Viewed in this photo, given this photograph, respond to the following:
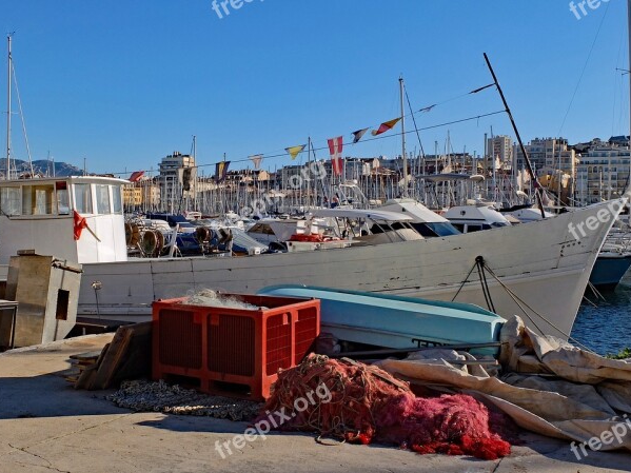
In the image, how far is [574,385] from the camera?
229 inches

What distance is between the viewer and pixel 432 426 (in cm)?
512

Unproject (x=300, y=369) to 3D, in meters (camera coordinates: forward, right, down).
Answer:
(5.65, -0.12, 1.11)

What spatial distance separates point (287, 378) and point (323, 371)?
1.13ft

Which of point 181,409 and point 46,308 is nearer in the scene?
point 181,409

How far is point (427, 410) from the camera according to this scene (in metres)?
5.27

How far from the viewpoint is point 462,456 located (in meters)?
4.85

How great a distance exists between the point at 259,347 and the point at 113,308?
8738 millimetres

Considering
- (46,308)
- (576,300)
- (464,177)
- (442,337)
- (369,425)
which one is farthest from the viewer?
(464,177)

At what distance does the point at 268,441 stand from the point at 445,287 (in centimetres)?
818

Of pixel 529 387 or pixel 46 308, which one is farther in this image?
pixel 46 308

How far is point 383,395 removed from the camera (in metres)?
5.43

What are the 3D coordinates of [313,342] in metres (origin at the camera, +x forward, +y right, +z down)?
(7.13, -0.02, 1.12)

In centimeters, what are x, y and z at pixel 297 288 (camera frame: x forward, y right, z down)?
(861, -23, 66)

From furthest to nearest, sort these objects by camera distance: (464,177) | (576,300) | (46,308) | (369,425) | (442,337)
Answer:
(464,177) → (576,300) → (46,308) → (442,337) → (369,425)

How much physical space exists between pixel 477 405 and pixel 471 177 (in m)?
25.4

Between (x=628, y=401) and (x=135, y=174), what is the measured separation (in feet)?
75.6

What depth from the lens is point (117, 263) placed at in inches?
543

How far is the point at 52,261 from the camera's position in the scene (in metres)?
8.92

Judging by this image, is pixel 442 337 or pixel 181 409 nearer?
pixel 181 409

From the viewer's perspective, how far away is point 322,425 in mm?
5374

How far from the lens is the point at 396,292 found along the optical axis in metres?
12.8

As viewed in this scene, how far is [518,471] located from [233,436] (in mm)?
2106
